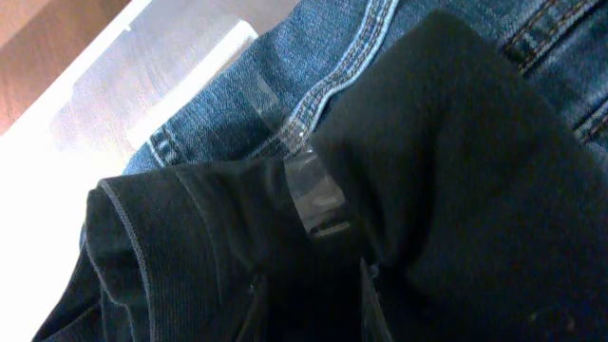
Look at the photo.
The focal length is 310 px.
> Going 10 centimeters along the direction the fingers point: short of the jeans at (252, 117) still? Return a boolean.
False
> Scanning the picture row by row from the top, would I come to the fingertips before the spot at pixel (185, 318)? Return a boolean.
True
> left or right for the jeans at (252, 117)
left
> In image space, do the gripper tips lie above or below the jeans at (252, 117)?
Below
